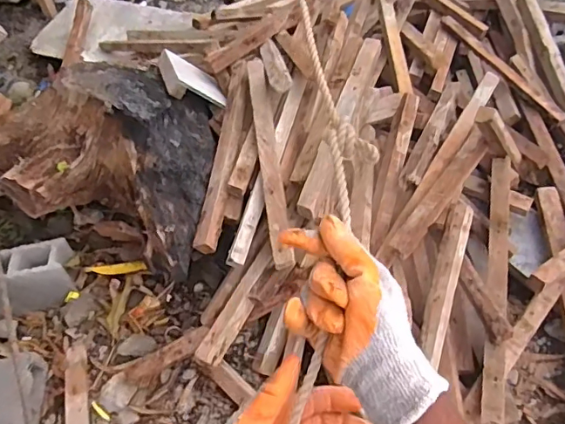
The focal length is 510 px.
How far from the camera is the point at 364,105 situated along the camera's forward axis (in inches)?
62.09

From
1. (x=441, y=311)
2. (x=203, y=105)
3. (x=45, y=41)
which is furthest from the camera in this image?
(x=45, y=41)

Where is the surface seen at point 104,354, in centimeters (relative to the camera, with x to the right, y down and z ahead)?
(-52.3, 42.0, 156.8)

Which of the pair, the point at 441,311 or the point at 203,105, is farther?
the point at 203,105

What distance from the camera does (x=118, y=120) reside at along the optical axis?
58.08 inches

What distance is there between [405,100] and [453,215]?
395mm

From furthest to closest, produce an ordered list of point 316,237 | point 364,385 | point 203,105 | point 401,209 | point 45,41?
point 45,41
point 203,105
point 401,209
point 316,237
point 364,385

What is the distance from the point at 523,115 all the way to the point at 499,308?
0.803m

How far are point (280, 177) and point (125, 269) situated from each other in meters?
0.609

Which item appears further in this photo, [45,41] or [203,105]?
[45,41]

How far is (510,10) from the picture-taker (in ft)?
6.171

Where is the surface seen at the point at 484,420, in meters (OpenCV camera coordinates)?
(0.468, 0.483, 1.158)

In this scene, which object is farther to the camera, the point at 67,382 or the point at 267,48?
the point at 267,48

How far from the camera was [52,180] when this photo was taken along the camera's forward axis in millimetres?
1504

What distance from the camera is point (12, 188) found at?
5.116 ft

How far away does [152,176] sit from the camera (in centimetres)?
146.0

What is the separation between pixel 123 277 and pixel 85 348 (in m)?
0.230

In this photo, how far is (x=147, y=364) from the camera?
1484mm

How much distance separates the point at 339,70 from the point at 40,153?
0.917 m

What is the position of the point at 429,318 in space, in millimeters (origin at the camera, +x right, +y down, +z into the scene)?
(369, 268, 1257)

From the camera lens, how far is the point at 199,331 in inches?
55.49

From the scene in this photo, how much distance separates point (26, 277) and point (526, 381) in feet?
4.772

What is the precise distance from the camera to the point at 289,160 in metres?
1.477
